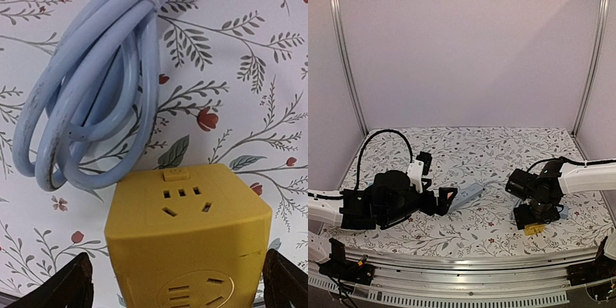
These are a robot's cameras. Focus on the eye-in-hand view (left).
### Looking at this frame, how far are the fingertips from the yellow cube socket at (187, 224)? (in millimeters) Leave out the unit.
40

